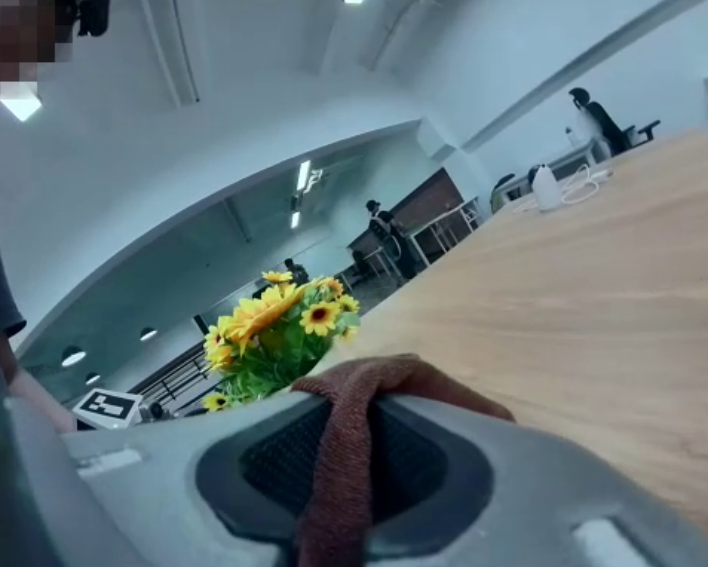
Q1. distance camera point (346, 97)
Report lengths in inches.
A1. 91.8 in

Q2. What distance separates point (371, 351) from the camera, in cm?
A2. 38.1 cm

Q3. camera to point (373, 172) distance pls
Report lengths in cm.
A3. 459.3 cm

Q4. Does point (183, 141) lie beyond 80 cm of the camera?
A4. Yep

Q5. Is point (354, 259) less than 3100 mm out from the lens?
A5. Nope

